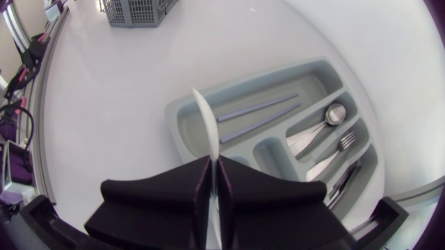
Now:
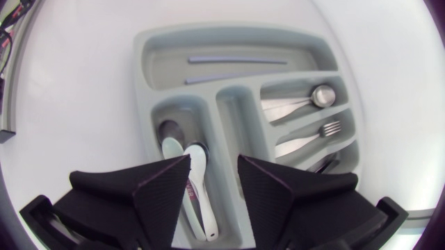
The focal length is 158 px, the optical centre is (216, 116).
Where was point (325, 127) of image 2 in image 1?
[342, 141]
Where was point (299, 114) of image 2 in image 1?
[318, 139]
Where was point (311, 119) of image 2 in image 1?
[330, 140]
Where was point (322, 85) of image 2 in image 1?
[332, 105]
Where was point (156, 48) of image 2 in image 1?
[186, 115]
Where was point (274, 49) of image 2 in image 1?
[285, 85]
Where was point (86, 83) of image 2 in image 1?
[125, 156]
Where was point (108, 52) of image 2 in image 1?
[138, 123]
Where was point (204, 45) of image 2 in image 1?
[227, 101]
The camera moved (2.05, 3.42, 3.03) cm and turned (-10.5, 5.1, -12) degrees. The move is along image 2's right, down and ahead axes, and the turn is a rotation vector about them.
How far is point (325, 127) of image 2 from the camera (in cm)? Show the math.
Match in image 1: (342, 141)
Lens distortion: too large to triangulate
Estimated depth: about 24.5 cm
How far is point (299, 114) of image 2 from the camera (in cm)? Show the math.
Match in image 1: (318, 139)
Lens distortion: too large to triangulate
Estimated depth: about 23.0 cm
